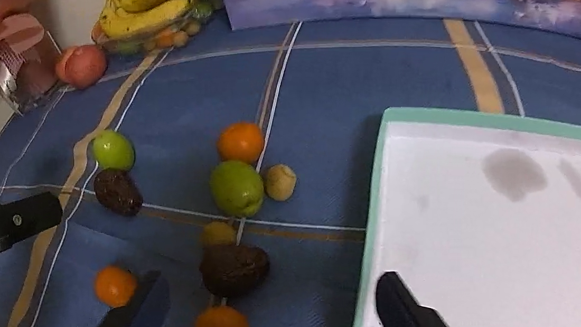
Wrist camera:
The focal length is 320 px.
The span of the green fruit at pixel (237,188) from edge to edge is 3.8 cm.
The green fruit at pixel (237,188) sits 22.6 cm from the camera.
